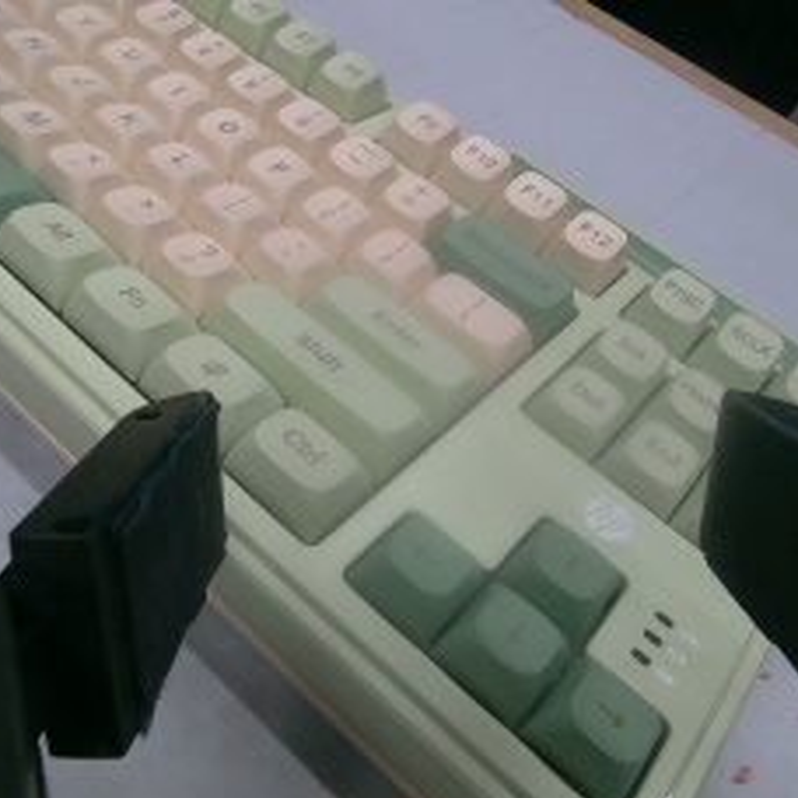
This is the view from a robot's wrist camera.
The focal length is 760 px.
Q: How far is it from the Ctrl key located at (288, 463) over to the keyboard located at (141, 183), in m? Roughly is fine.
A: 0.09
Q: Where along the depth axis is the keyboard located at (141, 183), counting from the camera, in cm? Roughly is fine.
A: 18
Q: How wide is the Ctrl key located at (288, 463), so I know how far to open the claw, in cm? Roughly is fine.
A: 2
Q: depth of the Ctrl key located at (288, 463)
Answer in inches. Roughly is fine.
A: 5
